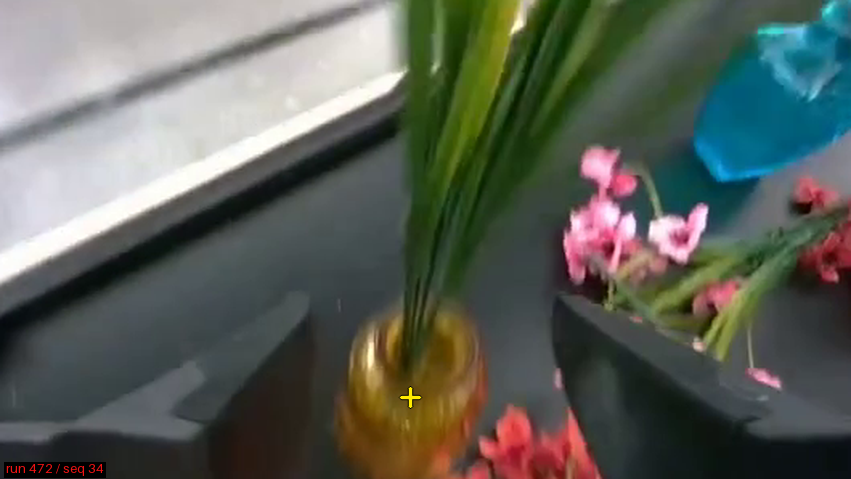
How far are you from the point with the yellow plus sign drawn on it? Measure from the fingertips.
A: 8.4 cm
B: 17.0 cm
A
